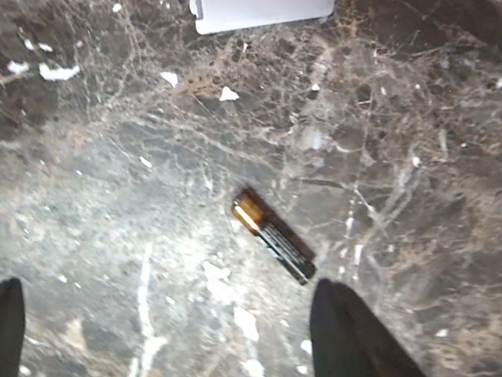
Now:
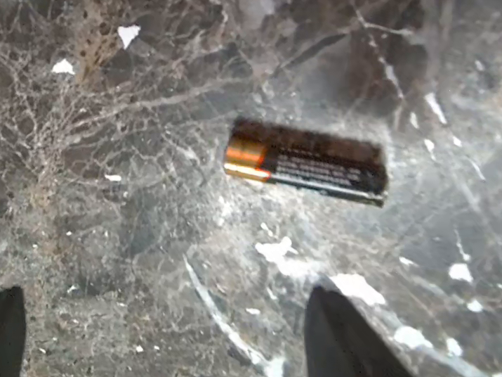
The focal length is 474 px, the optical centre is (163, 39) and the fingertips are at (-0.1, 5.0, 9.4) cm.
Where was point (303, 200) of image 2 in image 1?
[255, 254]
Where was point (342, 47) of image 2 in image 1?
[336, 192]
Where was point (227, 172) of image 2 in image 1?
[227, 210]
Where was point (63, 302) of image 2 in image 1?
[29, 213]
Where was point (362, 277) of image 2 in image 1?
[254, 318]
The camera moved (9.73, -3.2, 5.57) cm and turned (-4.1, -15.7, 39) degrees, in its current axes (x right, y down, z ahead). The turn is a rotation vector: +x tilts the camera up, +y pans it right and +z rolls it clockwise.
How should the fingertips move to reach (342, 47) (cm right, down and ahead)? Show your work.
In image 1: (336, 192)
Lens distortion: small
With the camera's turn undone = (336, 192) rotated by (4.1, 15.7, -39) degrees = (552, -31)
Disparity in x = 552 − 342 = 210 px
Pixels from centre = 552 − 163 = 389 px
Depth = (focal length × move right − pixels from centre × move ahead) ÷ disparity = (474 × 9.73 − 389 × 5.57) ÷ 210 = (4612.02 − 2166.73) ÷ 210 = 2445.29 ÷ 210 = 11.6 cm
Right of the camera = (x − centre x) × depth ÷ focal length = (342 − 163) × 11.6 ÷ 474 = 4.4 cm
Down from the camera = (y − centre y) × depth ÷ focal length = (47 − 39) × 11.6 ÷ 474 = 0.2 cm
Offset = (right, down, depth) − fingertips = (4.4, 0.2, 11.6) − (-0.1, 5.0, 9.4) = (4.5, -4.8, 2.2) cm
Would the fingertips close on that exact spot? no
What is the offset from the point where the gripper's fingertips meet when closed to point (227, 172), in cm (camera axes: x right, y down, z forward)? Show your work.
In image 1: (227, 210)
Lens distortion: small
With the camera's turn undone = (227, 210) rotated by (4.1, 15.7, -39) degrees = (450, 61)
Disparity in x = 450 − 227 = 223 px
Pixels from centre = 450 − 163 = 287 px
Depth = (focal length × move right − pixels from centre × move ahead) ÷ disparity = (474 × 9.73 − 287 × 5.57) ÷ 223 = (4612.02 − 1598.59) ÷ 223 = 3013.43 ÷ 223 = 13.5 cm
Right of the camera ≈ 1.8 cm
Down from the camera ≈ 3.5 cm
Offset = (right, down, depth) − fingertips = (1.8, 3.5, 13.5) − (-0.1, 5.0, 9.4) = (1.9, -1.5, 4.1) cm
Would the fingertips close on that exact spot? no
